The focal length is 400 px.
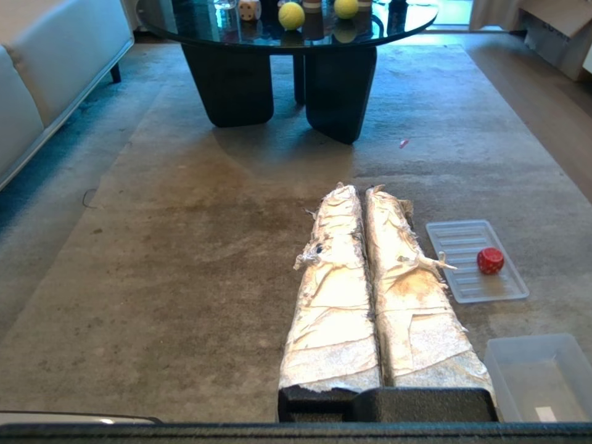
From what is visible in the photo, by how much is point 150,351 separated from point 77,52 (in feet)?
3.503

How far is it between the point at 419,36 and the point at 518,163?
4.198 ft

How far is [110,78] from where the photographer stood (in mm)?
1880

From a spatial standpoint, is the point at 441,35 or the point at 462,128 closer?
the point at 462,128

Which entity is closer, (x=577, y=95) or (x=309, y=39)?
(x=309, y=39)

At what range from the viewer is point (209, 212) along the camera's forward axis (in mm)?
1172

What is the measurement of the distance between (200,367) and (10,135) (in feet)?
2.598

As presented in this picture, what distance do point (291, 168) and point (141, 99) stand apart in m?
0.827

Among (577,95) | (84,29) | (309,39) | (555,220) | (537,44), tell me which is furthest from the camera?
(537,44)

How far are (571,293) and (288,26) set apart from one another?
96.5 cm

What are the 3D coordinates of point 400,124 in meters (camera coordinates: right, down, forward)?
(0.407, -0.377, 1.510)

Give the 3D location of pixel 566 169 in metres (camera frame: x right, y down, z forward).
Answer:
(0.921, -0.177, 1.270)

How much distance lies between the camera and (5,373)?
32.88 inches

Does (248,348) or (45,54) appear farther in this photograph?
(45,54)

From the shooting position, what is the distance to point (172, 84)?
182.8cm

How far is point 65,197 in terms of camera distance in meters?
1.249

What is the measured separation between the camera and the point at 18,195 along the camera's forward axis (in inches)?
49.96

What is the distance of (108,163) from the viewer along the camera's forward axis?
1.376 meters

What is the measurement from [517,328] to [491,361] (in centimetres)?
12.7

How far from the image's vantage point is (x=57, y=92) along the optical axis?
126.3cm

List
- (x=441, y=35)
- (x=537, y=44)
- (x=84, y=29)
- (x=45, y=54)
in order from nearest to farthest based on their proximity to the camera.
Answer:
(x=45, y=54)
(x=84, y=29)
(x=537, y=44)
(x=441, y=35)

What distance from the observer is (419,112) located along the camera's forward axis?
62.33 inches

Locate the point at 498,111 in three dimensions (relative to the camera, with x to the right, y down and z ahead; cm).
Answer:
(84.4, -45.9, 158.1)
